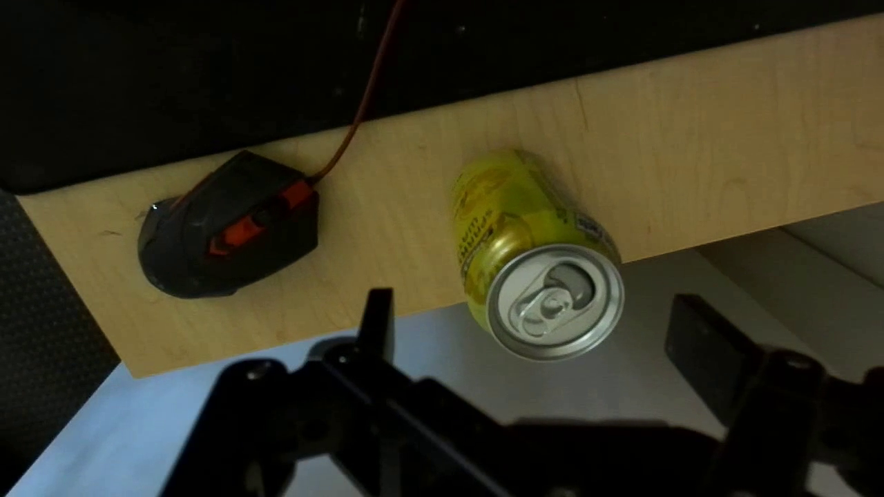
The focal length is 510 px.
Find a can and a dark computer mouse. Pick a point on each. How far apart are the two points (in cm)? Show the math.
Can: pixel (539, 257), depth ≈ 18.2 cm
Dark computer mouse: pixel (225, 233), depth ≈ 26.8 cm
Offset in the image plane ≈ 15.0 cm
Depth offset = 26.8 - 18.2 = 8.6 cm
Straight-line distance = √(offset in the image plane² + depth offset²) = √(15.0² + 8.6²) = 17.3 cm
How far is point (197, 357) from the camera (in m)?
0.342
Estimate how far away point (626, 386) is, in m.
0.640
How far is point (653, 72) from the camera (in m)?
0.276
